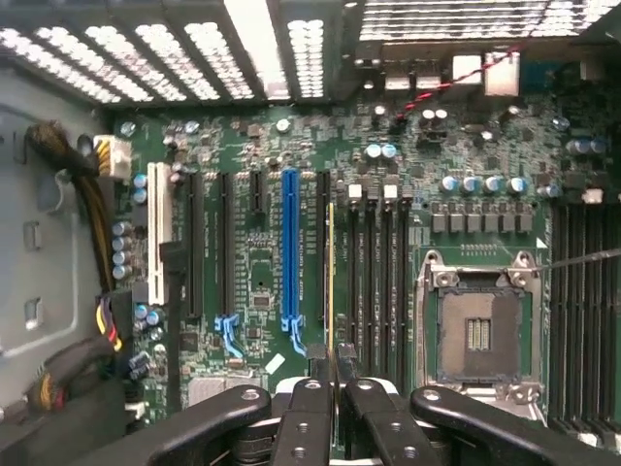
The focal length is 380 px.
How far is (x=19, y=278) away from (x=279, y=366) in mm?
149

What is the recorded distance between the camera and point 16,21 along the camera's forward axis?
144 millimetres

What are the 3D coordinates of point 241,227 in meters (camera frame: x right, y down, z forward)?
(-0.043, -0.006, 0.242)

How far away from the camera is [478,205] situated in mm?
234

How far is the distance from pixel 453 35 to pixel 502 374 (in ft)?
0.648

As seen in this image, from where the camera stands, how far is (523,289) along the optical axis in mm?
232

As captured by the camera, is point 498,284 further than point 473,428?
Yes

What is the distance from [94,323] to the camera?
0.236 meters

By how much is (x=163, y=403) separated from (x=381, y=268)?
16.6 cm

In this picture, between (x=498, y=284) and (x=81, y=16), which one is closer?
(x=81, y=16)

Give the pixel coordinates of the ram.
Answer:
(331, 282)

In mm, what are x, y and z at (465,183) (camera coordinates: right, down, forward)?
(93, -32, 228)

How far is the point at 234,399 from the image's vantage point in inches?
3.85

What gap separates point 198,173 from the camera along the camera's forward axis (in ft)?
0.767

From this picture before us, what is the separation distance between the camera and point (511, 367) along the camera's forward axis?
234mm

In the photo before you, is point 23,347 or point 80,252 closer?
point 23,347

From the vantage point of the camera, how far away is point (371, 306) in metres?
0.237

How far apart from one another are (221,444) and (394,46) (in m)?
0.200
